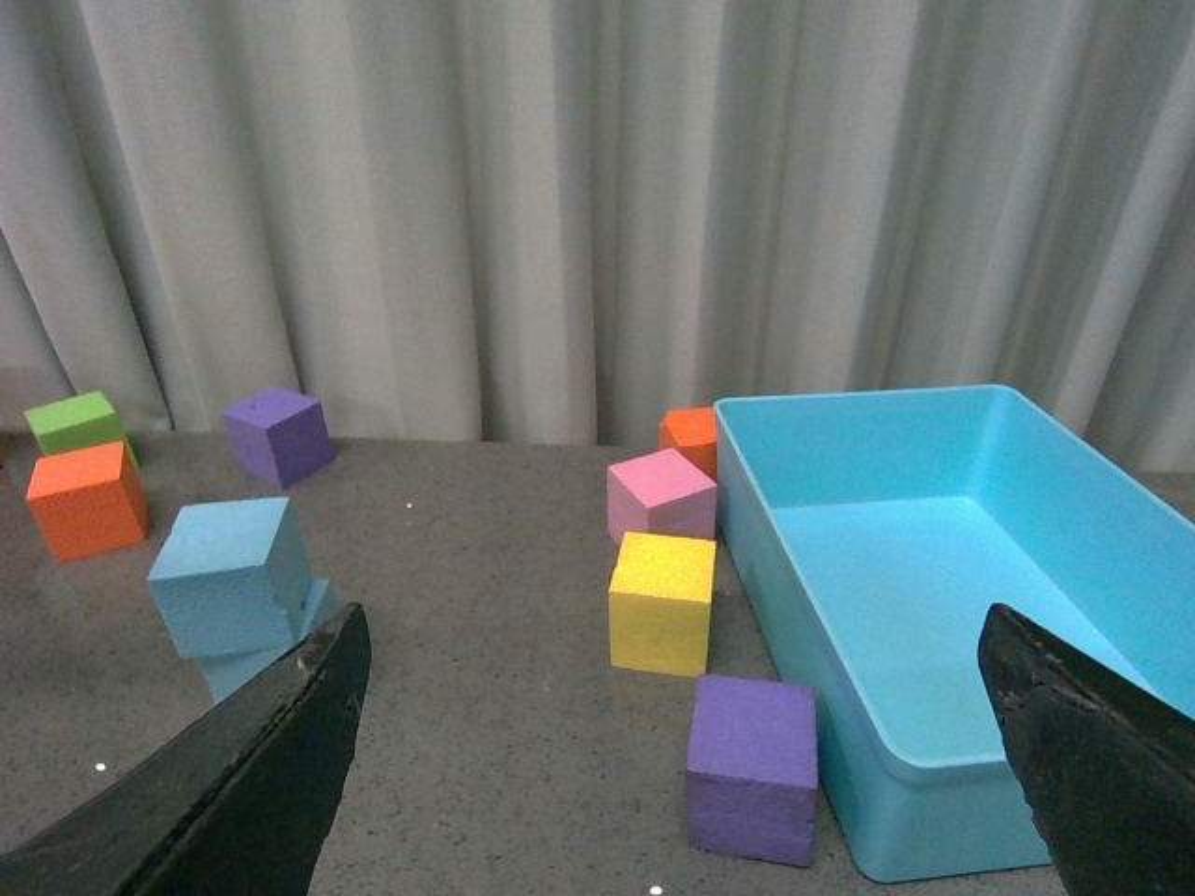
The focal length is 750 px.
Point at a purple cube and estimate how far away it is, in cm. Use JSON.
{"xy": [753, 738], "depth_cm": 34.8}
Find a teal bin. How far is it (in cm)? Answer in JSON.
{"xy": [882, 514], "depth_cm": 60.4}
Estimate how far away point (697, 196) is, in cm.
61.8
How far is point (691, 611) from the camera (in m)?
0.430
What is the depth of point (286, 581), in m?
0.403
